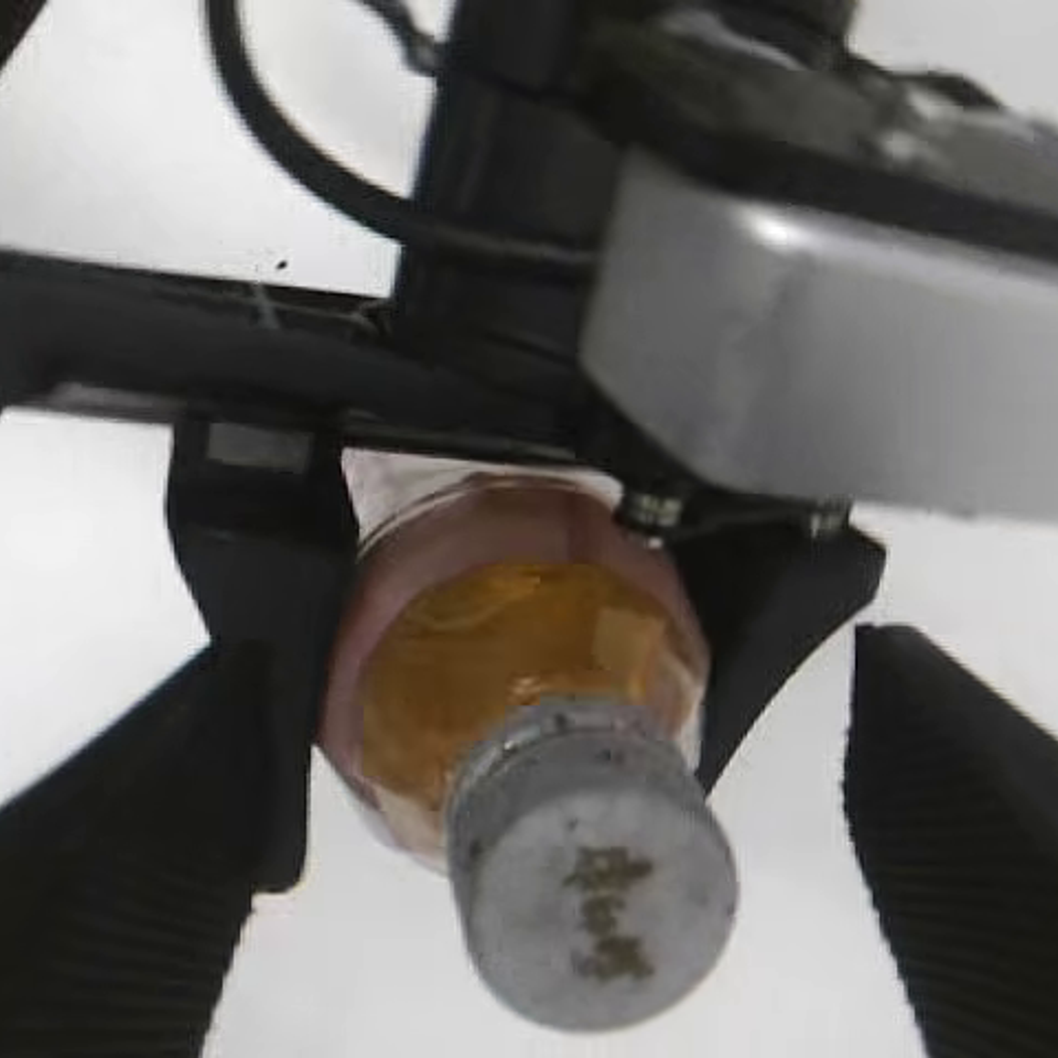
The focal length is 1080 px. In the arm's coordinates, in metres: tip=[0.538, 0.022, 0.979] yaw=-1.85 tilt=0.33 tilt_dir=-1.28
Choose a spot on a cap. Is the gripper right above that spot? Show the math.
Cap: pixel (594, 882)
Where the gripper would land: (570, 716)
Offset right in the picture ≈ -0.002 m
Offset up in the picture ≈ -0.011 m
Picture right, in the arm's axes = (cos(yaw), sin(yaw)) = (cos(-1.85), sin(-1.85)) = (-0.276, -0.961)
Picture up, in the arm's axes = (-sin(yaw), cos(yaw)) = (0.961, -0.276)
Move = offset right · picture right + offset up · picture up = -0.002 · (-0.276, -0.961) + (-0.011) · (0.961, -0.276) = (-0.010, 0.005) m
Target = tip + move = (0.538, 0.022) + (-0.010, 0.005) = (0.528, 0.027) m
Distance to move = √((-0.010)² + 0.005²) = 0.011 m
Lined up (within 0.02 m)? 0.011 < 0.02, so yes
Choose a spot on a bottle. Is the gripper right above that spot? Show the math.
Bottle: pixel (510, 640)
Where the gripper would land: (570, 716)
Offset right in the picture ≈ -0.001 m
Offset up in the picture ≈ 0.000 m
Picture right, in the arm's axes = (cos(yaw), sin(yaw)) = (cos(-1.85), sin(-1.85)) = (-0.276, -0.961)
Picture up, in the arm's axes = (-sin(yaw), cos(yaw)) = (0.961, -0.276)
Move = offset right · picture right + offset up · picture up = -0.001 · (-0.276, -0.961) + 0.000 · (0.961, -0.276) = (0.000, 0.001) m
Target = tip + move = (0.538, 0.022) + (0.000, 0.001) = (0.538, 0.023) m
Distance to move = √(0.000² + 0.001²) = 0.001 m
Lined up (within 0.02 m)? 0.001 < 0.02, so yes
